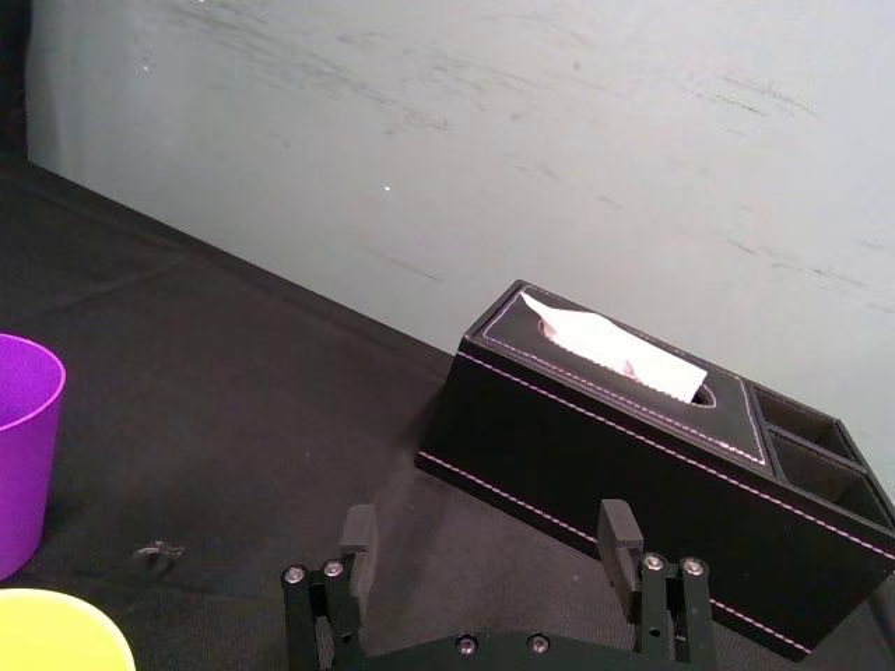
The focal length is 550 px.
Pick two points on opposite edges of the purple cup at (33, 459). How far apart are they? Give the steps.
True size ~ 8.7 cm
Edge pixels: (33, 341), (33, 555)
Size in pixels = 555 - 341 = 214 px
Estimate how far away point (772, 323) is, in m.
0.623
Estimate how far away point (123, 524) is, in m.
0.246
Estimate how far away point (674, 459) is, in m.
0.279
